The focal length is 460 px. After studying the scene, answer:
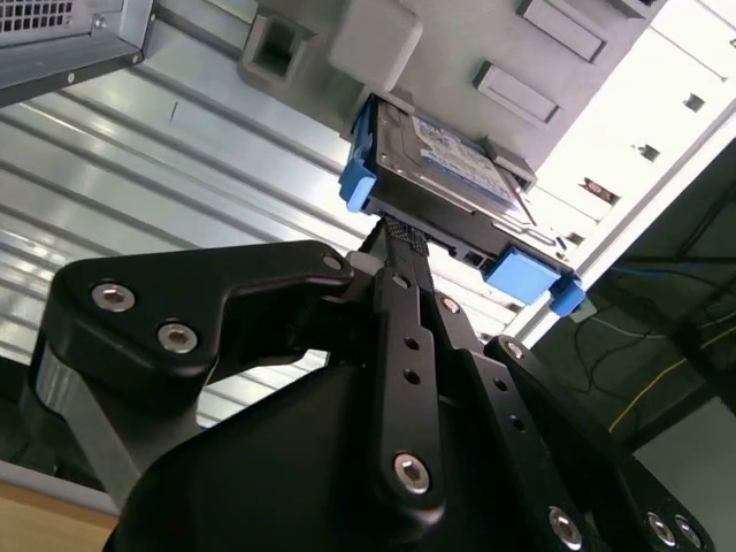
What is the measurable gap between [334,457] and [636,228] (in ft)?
1.22

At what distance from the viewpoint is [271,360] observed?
10.5cm

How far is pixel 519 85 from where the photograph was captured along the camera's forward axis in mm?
290

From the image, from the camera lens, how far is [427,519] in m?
0.06

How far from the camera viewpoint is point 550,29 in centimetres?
27.2

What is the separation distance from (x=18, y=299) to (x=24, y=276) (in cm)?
3.0

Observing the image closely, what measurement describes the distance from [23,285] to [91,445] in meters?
0.43

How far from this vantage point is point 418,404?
0.08m

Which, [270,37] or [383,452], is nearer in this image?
[383,452]

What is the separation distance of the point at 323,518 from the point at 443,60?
29.0 cm

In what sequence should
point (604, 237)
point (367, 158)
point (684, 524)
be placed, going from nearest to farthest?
point (684, 524)
point (367, 158)
point (604, 237)

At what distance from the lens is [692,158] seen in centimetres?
32.8

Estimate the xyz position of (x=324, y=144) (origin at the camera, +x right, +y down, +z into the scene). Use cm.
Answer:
(-3.0, -9.4, 33.2)

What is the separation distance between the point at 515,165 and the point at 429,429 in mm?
255

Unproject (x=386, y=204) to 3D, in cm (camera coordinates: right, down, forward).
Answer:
(0.9, -2.8, 18.7)

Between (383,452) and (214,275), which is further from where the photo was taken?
(214,275)

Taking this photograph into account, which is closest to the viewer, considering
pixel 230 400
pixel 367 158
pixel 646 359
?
pixel 367 158

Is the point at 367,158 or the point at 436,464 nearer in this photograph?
the point at 436,464

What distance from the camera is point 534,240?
0.20 m

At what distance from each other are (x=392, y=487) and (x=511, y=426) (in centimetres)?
3.2

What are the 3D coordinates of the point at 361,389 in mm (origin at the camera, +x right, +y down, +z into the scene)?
(-1, 22, 86)

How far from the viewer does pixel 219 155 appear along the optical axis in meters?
0.34

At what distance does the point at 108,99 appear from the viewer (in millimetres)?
318
